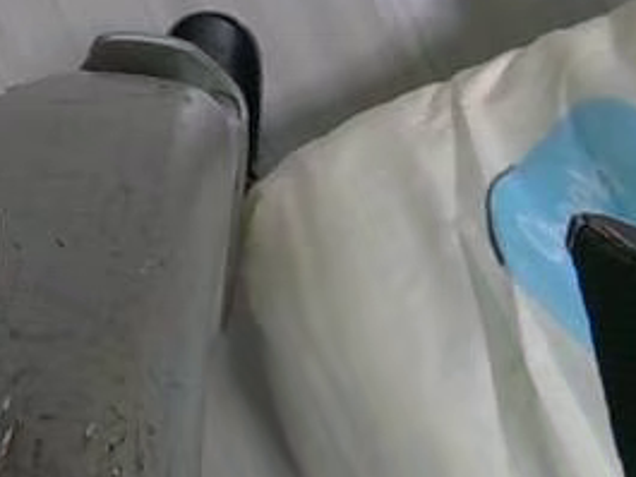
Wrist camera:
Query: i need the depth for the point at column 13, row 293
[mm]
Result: about 146 mm
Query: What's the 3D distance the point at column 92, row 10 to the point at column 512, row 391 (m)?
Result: about 0.399 m
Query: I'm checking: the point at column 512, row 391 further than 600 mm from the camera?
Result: no
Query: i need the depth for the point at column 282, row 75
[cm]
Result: about 61.6 cm
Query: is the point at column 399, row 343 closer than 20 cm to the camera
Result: no
